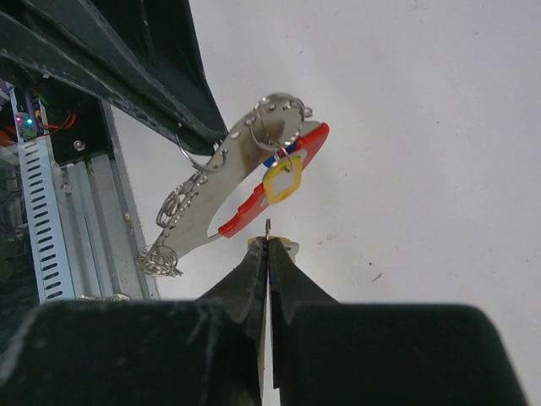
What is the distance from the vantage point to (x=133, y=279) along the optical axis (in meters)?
0.37

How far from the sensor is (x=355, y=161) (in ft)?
1.35

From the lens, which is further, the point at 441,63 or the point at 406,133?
the point at 441,63

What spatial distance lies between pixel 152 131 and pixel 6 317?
0.27 meters

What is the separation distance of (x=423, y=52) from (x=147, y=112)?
18.41 inches

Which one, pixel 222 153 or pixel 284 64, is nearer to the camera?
pixel 222 153

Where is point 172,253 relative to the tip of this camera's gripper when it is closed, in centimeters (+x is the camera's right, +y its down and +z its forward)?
(-5.6, 1.0, 4.0)

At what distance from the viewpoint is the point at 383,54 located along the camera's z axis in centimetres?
46.2

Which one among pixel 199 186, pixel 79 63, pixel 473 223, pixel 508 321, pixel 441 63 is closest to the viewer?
pixel 79 63

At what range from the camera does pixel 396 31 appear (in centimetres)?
47.5

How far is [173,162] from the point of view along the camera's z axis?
411 millimetres

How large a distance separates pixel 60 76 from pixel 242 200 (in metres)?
0.28

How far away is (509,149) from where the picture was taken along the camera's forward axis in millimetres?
414

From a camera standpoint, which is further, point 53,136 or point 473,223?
point 53,136

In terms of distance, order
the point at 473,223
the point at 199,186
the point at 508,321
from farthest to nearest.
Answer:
the point at 473,223
the point at 508,321
the point at 199,186

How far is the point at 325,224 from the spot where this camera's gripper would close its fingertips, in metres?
0.24

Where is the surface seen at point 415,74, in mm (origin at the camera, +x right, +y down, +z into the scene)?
(199, -182, 452)

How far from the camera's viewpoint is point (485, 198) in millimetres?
394

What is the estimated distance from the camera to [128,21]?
4.87 inches

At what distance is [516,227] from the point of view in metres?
0.38

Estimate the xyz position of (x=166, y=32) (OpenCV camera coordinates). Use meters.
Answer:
(-0.045, -0.074, 0.139)

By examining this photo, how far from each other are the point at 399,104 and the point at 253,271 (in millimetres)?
409

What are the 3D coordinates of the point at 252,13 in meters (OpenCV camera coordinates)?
(-0.029, -0.286, 0.487)

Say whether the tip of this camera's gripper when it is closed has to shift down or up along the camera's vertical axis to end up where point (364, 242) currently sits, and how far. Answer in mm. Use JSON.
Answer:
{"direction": "down", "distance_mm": 25}

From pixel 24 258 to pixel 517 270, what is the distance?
1.852ft

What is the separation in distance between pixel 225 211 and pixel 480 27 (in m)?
0.46

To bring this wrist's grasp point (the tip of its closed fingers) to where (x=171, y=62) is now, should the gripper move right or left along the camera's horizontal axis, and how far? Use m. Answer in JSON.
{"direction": "left", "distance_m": 0.039}
